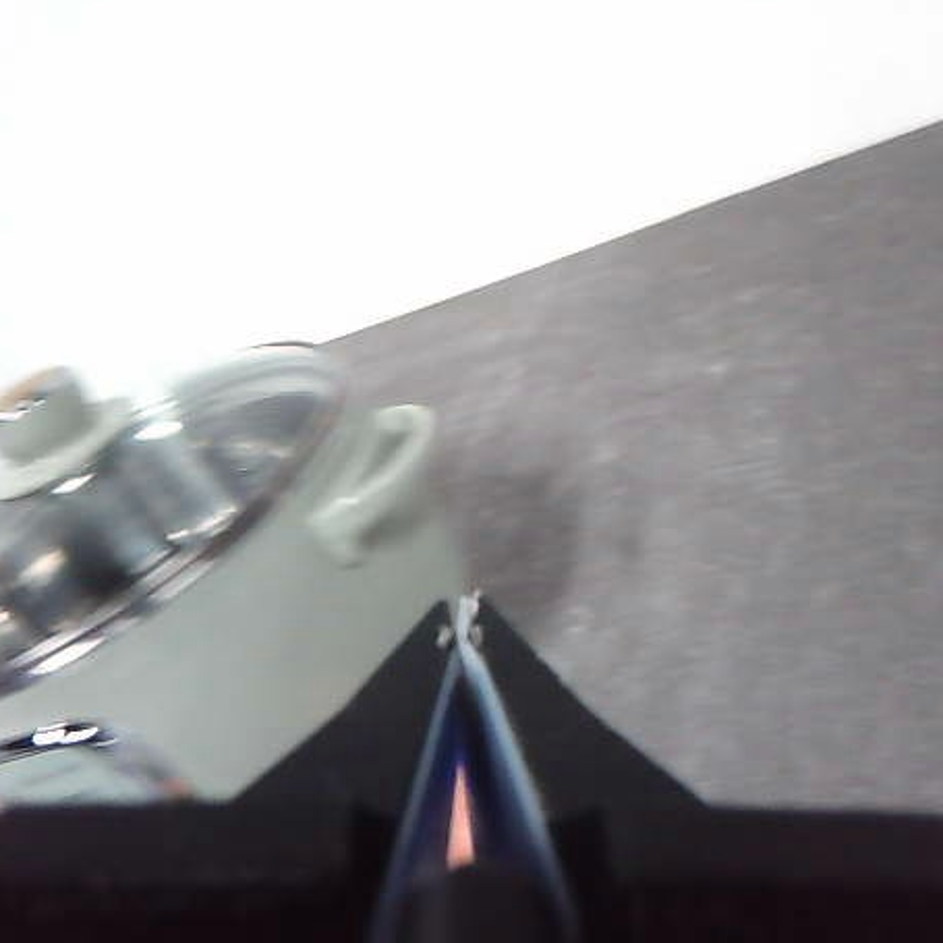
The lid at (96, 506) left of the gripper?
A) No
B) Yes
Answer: B
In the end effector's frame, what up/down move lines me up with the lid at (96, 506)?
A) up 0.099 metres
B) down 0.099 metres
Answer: B
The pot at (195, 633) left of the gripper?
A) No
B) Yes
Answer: B
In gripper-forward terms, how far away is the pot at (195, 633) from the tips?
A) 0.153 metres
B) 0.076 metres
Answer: A
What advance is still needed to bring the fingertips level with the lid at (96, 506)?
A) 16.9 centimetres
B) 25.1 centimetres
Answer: B
